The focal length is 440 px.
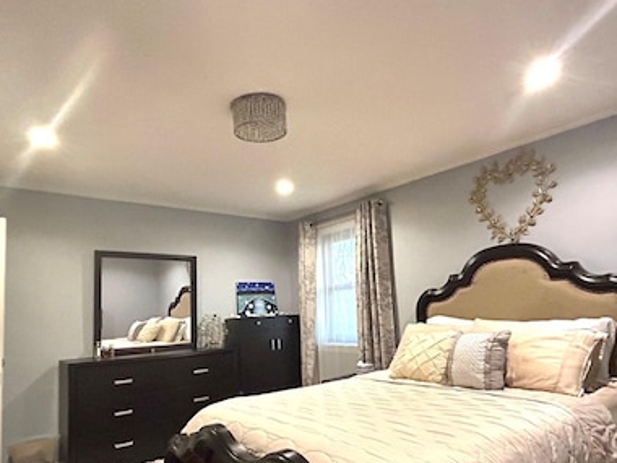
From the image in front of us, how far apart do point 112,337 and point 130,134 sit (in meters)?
2.00

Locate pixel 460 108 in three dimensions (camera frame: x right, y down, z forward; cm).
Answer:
(91, -72, 267)

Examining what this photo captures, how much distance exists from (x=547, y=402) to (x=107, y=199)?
13.0ft

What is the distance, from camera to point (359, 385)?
8.49 ft

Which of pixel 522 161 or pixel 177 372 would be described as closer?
pixel 522 161

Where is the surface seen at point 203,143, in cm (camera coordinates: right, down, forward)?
(-70, -57, 311)

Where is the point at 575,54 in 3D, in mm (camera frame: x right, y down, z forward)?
(1278, -830, 2136)

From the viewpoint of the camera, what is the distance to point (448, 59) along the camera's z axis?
2.17 meters

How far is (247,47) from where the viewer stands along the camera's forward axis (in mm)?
2055

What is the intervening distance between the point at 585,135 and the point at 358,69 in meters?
1.67

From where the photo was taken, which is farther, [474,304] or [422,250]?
[422,250]

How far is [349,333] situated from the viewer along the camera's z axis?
444 centimetres

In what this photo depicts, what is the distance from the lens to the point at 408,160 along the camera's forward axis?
3537 millimetres

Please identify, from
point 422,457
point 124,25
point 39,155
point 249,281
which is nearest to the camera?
point 422,457

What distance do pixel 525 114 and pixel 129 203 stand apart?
351cm

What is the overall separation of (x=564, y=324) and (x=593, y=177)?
973 millimetres

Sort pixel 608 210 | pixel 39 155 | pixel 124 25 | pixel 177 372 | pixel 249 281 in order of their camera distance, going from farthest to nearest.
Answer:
pixel 249 281 > pixel 177 372 > pixel 39 155 > pixel 608 210 > pixel 124 25

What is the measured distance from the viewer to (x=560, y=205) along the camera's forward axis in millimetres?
2905

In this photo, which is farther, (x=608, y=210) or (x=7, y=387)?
(x=7, y=387)

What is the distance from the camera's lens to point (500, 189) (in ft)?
10.7

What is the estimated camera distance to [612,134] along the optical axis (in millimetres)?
2713

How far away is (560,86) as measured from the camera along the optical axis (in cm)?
244

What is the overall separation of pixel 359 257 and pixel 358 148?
3.95 ft
